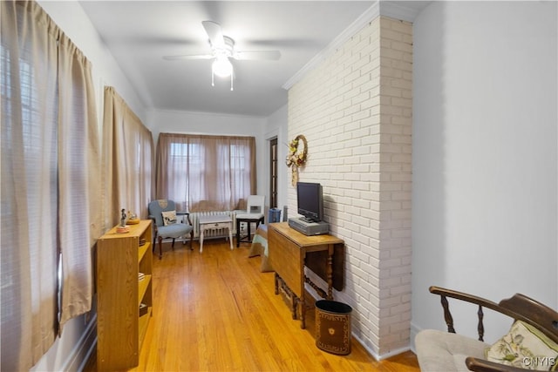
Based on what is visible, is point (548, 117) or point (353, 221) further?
point (353, 221)

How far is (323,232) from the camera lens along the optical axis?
7.80 ft

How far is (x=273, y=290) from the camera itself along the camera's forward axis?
9.66 feet

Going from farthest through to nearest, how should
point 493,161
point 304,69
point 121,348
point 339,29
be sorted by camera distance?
point 304,69, point 339,29, point 121,348, point 493,161

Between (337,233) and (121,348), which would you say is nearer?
(121,348)

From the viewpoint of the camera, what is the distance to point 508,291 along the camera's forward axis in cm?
135

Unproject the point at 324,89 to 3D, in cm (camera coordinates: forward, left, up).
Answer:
(252, -46, 97)

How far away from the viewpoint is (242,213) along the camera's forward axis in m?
5.26

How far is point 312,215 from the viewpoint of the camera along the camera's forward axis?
8.14 feet

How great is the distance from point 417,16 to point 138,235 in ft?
8.60

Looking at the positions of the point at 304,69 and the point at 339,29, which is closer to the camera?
the point at 339,29

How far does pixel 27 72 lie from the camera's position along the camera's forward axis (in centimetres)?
112

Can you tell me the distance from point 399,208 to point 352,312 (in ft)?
3.18

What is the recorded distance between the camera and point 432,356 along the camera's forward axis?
1186mm

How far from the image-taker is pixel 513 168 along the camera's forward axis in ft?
4.34

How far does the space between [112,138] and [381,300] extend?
2.64 meters

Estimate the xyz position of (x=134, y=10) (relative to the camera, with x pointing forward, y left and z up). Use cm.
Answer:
(183, 105, 127)

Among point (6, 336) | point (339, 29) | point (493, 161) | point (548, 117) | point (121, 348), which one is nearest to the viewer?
point (6, 336)

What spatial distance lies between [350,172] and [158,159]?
3968mm

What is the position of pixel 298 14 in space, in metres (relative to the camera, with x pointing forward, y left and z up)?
(1.87, -0.15, 1.28)

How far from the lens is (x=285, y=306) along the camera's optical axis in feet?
8.51

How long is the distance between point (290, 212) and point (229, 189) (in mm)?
2283

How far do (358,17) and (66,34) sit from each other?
2001 mm
